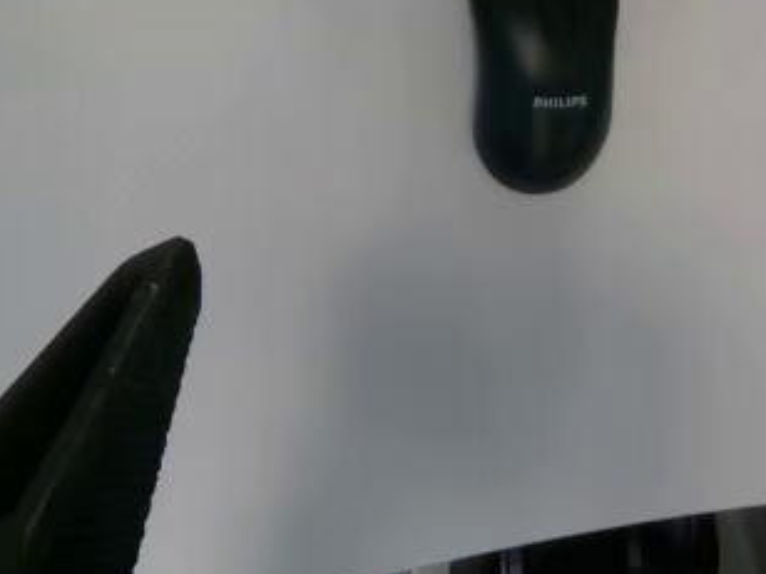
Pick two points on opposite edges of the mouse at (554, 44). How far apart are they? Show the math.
Physical size: about 5.0 cm
Endpoints: (476, 44), (613, 44)
Apparent size = 613 - 476 = 137 px
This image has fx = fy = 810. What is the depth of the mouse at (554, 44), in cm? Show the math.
Distance from the camera = focal length * physical size / apparent size = 810 * 5.0 / 137 = 29.6 cm
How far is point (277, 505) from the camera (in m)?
0.35
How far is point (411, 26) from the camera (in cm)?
31.6
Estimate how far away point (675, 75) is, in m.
0.34
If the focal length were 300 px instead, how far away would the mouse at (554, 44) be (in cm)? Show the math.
Distance from the camera = focal length * physical size / apparent size = 300 * 5.0 / 137 = 10.9 cm
